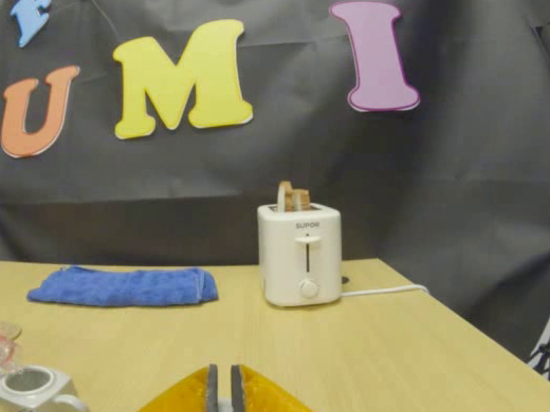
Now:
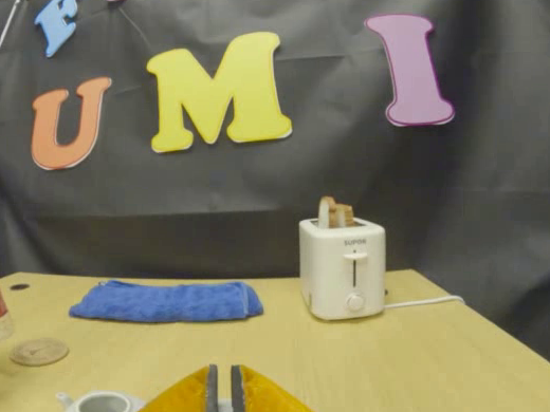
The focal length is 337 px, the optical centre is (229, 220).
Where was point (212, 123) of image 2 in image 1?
[174, 109]
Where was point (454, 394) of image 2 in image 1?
[408, 385]
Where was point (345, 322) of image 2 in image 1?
[299, 309]
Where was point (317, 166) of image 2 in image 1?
[278, 152]
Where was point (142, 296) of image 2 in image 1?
[99, 281]
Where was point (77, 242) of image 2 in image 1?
[42, 230]
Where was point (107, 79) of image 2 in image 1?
[75, 68]
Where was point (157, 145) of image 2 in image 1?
[120, 131]
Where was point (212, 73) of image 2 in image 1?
[175, 60]
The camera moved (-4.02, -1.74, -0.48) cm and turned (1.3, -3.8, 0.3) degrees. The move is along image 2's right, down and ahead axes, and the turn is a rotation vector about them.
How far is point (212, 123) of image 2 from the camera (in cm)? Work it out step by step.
In image 1: (174, 109)
Lens distortion: too large to triangulate
Estimated depth ~ 77.6 cm
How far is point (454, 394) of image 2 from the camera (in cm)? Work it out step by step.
In image 1: (408, 385)
Lens distortion: too large to triangulate
Estimated depth ~ 24.2 cm
